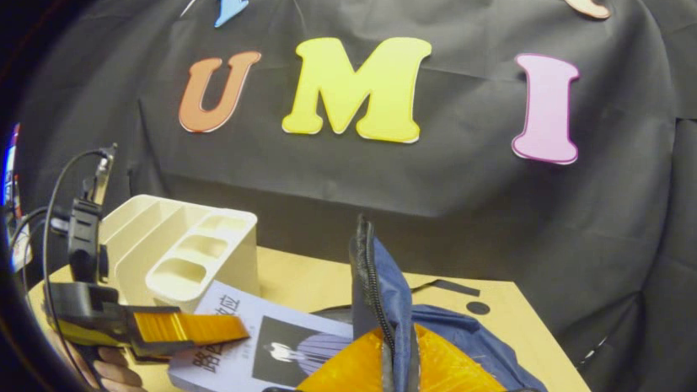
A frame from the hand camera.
From the camera's point of view, is the point at (277, 247) more than 2 m away?
Answer: No
From the camera, how far is the point at (498, 106)?
Answer: 0.511 m
i need the depth for the black cloth wall seen at (622, 236)
Answer: 0.408 m
Between the point at (305, 160) and the black cloth wall seen at (622, 236), how far is it?
Answer: 0.825 m
Tell me the distance from the viewpoint to the point at (477, 246).
Answer: 0.594 m
Less than 0.3 m between the lens and the point at (305, 160)?
Answer: No
